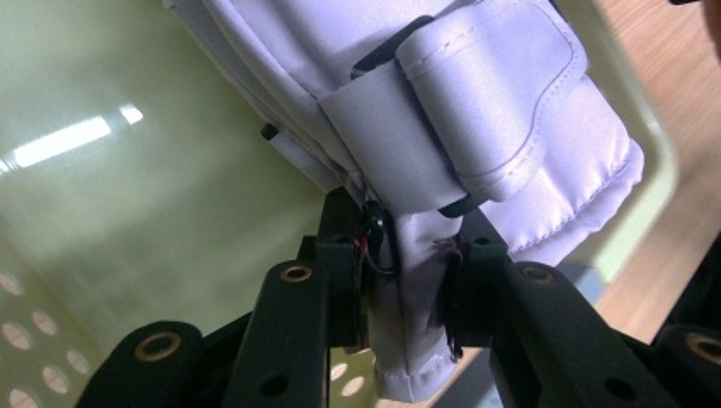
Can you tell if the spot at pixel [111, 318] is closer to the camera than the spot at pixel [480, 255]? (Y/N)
N

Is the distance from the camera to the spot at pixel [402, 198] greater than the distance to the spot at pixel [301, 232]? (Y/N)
N

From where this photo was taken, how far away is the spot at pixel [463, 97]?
6.7 cm

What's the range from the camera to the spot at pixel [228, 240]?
14.9 cm

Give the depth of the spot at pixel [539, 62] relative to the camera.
7.7 cm

